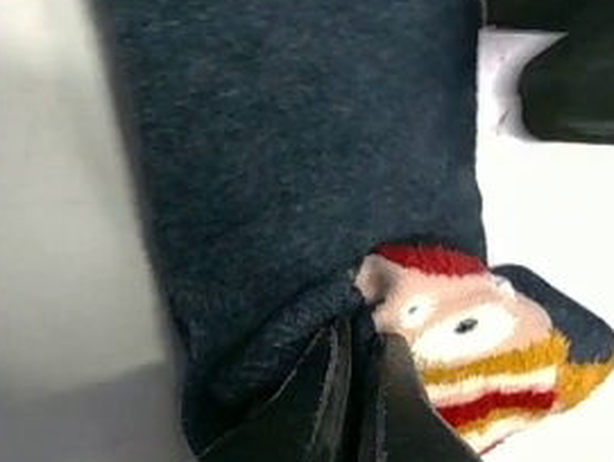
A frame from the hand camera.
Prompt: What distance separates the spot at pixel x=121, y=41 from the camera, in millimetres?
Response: That's 127 mm.

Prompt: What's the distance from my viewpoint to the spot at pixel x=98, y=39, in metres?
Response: It's roughly 0.129 m from the lens.

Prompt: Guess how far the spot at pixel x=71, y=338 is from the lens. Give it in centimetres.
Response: The spot at pixel x=71, y=338 sits about 13.4 cm away.

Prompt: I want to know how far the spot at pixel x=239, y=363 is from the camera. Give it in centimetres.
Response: It's roughly 14.3 cm from the lens.

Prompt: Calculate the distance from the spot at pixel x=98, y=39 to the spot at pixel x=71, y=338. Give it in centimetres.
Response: It comes to 4.3 cm.

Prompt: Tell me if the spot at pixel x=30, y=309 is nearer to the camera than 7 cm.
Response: No.

